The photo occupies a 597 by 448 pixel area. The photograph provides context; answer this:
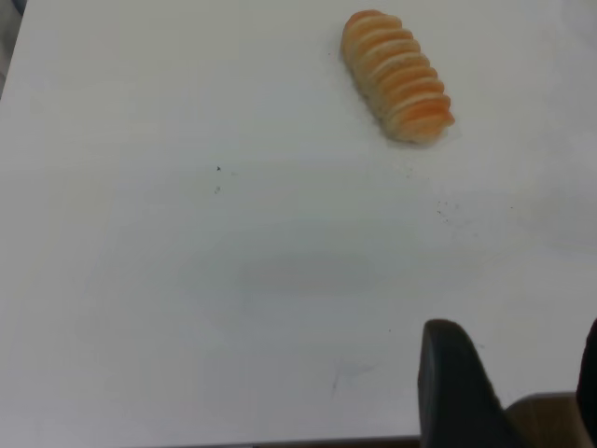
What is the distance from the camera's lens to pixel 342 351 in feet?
1.418

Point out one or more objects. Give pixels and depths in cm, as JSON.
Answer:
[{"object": "bread", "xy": [397, 74], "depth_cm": 49.1}]

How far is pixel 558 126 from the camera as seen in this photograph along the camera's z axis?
1.688 ft

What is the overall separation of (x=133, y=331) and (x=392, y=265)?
210 millimetres

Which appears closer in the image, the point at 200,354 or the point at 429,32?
the point at 200,354

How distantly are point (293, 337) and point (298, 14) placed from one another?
33.8 centimetres

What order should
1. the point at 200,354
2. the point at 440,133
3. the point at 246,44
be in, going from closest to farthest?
the point at 200,354 < the point at 440,133 < the point at 246,44

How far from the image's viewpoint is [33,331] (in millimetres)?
447

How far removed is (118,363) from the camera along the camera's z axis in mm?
434

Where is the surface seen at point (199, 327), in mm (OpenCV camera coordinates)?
(-82, 75, 445)

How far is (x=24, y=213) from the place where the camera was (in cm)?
49.4

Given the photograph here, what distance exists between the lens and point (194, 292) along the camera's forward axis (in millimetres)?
458

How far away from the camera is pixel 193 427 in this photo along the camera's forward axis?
1.349 ft

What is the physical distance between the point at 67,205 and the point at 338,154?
24.0cm

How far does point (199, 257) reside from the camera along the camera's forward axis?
472mm

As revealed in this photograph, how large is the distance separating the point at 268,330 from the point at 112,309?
12.5 cm

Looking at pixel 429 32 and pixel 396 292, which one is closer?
pixel 396 292

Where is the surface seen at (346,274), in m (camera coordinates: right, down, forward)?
(0.034, 0.036, 0.460)
